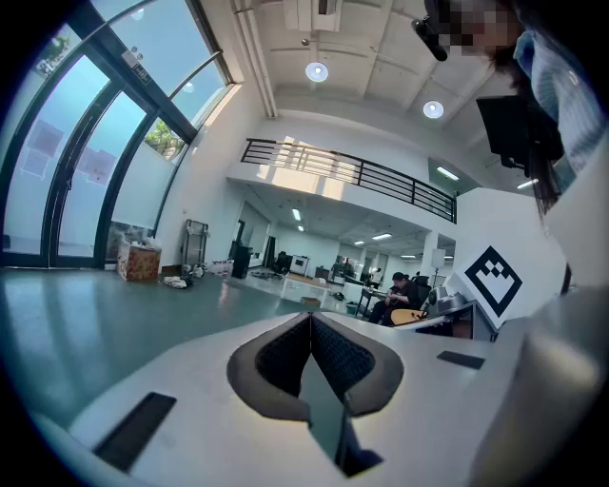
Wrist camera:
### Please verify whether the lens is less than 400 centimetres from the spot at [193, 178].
yes

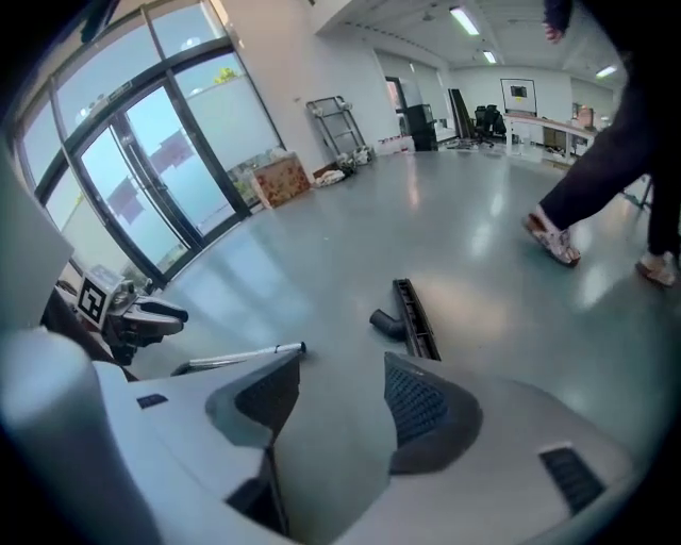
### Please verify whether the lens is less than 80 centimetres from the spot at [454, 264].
yes

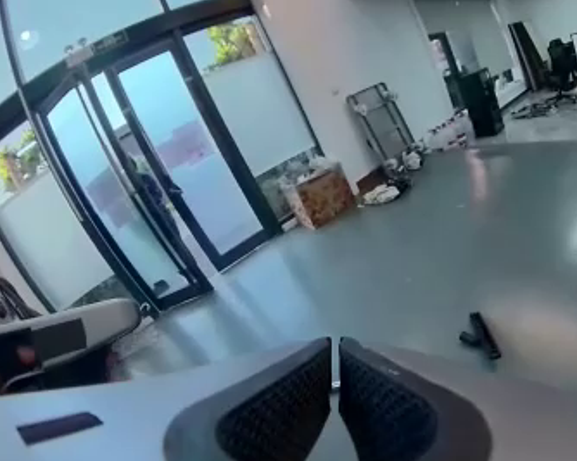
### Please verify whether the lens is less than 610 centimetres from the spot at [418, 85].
yes

